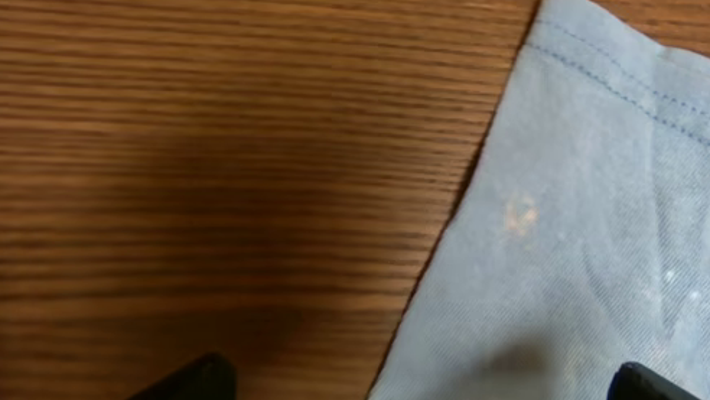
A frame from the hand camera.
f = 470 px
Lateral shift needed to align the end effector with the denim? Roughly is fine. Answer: 7 cm to the right
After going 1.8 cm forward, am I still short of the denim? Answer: Yes
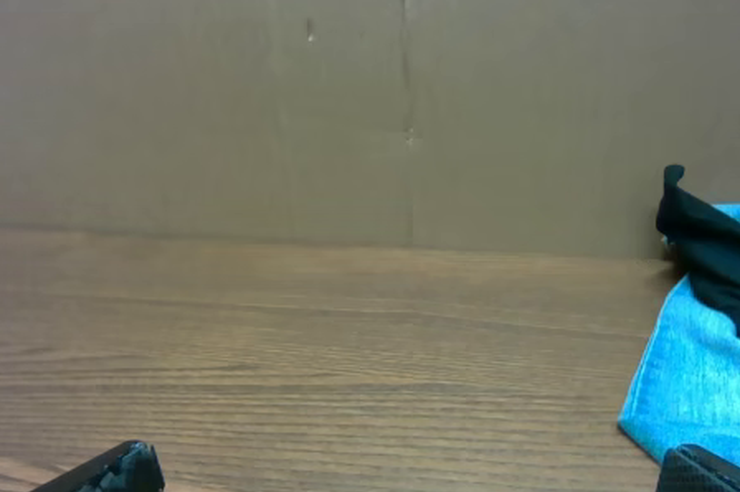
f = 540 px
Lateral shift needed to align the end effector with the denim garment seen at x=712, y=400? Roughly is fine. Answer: 21 cm to the right
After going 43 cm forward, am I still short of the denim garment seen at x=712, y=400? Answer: No
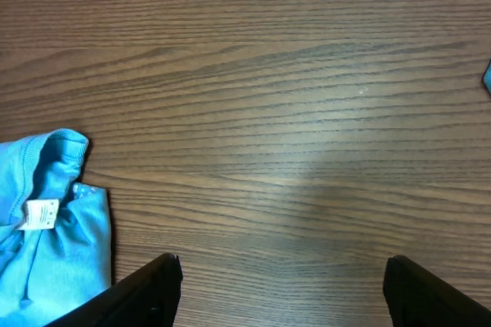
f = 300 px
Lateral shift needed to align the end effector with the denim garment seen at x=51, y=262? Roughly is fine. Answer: 21 cm to the left
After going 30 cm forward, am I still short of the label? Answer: No
